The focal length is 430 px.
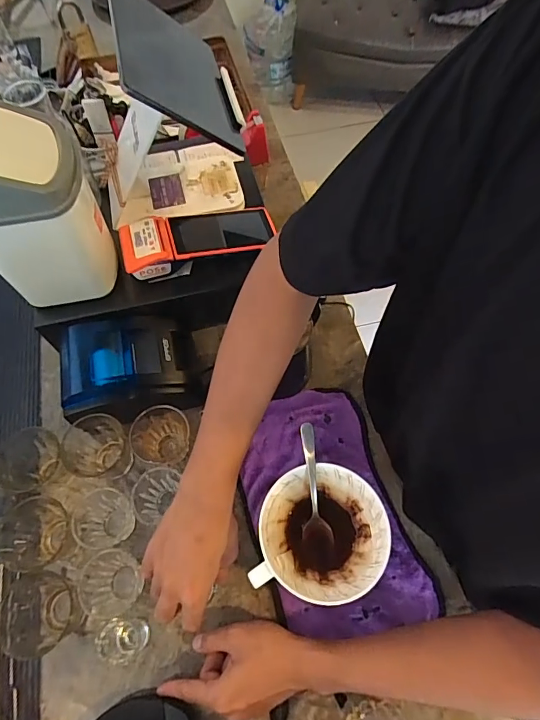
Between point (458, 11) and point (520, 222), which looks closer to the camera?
point (520, 222)

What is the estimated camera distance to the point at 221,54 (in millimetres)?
973

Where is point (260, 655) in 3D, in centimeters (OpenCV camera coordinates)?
(-0.9, 29.1, 42.8)

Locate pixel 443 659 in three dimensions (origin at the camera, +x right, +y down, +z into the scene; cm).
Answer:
(15.0, 25.9, 38.0)

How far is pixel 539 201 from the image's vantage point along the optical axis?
21.4 centimetres

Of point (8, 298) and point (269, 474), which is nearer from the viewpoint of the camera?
point (269, 474)

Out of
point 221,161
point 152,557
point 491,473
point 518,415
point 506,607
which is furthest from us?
point 221,161

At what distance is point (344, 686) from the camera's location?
1.364ft

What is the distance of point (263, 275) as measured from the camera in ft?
1.268

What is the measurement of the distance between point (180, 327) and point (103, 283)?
0.453 feet

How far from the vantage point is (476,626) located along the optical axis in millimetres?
385

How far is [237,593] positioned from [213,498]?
18.3 cm

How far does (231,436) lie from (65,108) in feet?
2.197

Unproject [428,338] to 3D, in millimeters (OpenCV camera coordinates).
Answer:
(118, -16, 321)

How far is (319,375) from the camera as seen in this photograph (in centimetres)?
64.7

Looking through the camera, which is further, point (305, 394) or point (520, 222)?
point (305, 394)

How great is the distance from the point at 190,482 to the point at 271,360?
0.475 feet

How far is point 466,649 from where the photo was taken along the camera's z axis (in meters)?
0.376

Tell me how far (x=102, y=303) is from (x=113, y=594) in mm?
367

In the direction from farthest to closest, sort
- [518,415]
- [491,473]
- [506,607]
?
[506,607] > [491,473] > [518,415]

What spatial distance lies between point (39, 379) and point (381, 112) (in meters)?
2.490

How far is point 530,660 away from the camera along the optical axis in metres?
0.352

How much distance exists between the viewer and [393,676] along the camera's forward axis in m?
0.391
